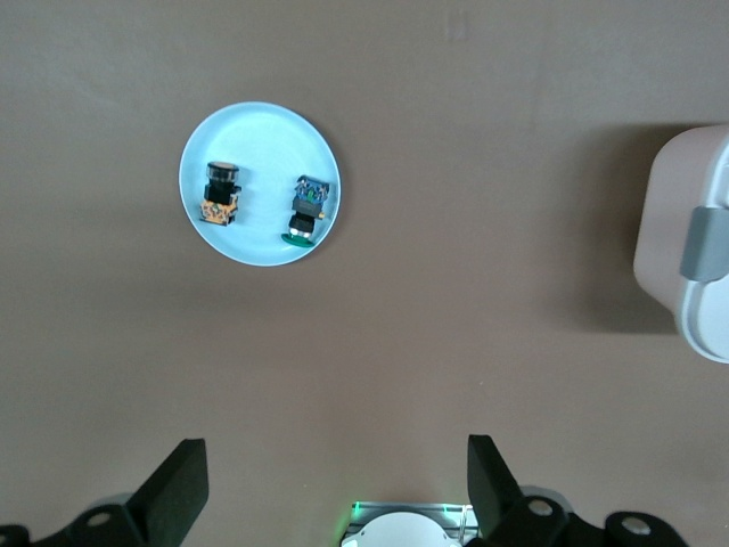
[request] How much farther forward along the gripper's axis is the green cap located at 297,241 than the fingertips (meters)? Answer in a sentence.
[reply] The approach depth from the fingertips to the green cap located at 297,241 is about 0.357 meters.
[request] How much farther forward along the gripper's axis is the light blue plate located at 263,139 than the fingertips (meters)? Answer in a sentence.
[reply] The approach depth from the fingertips to the light blue plate located at 263,139 is about 0.354 meters.
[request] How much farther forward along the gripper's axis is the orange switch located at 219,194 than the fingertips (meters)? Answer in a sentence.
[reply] The approach depth from the fingertips to the orange switch located at 219,194 is about 0.343 meters.
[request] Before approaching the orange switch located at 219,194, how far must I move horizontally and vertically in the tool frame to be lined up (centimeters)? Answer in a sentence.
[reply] Aligning the claw with the orange switch located at 219,194 in the end effector's frame takes 15.8 centimeters left and 12.7 centimeters up.
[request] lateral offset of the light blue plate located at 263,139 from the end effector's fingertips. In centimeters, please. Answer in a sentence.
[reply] The TCP must translate sideways to align with the light blue plate located at 263,139, by 10.9 centimeters left.
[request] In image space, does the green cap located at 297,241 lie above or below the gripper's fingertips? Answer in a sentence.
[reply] The green cap located at 297,241 appears above the gripper's fingertips in the photo.
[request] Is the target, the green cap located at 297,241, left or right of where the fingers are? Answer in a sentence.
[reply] Measured against the claw, the green cap located at 297,241 lies left.
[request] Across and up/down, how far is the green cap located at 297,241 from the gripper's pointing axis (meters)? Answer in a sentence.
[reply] Aligning the claw with the green cap located at 297,241 in the gripper frame takes 0.072 meters left and 0.075 meters up.
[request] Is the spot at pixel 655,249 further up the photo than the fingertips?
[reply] Yes.
